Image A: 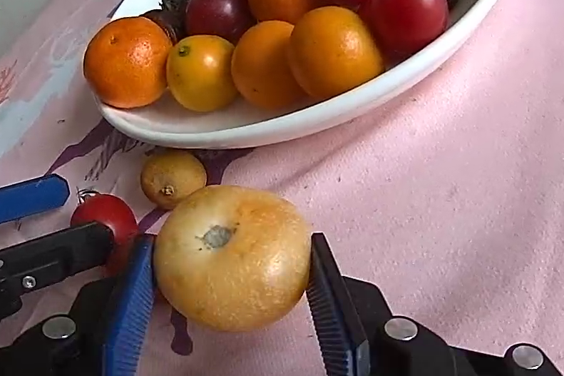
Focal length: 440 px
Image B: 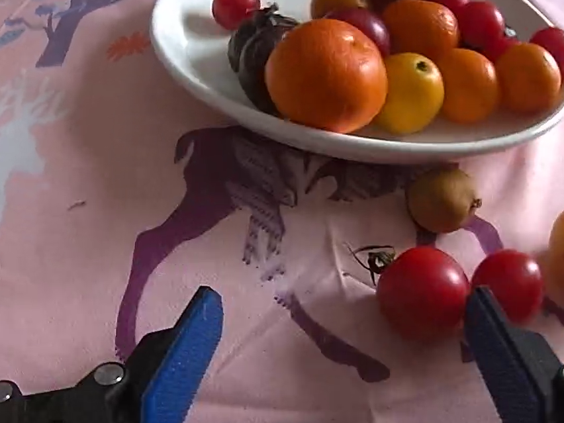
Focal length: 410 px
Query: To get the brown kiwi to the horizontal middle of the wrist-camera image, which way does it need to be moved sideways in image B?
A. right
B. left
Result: B.
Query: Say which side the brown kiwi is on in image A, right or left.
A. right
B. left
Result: B.
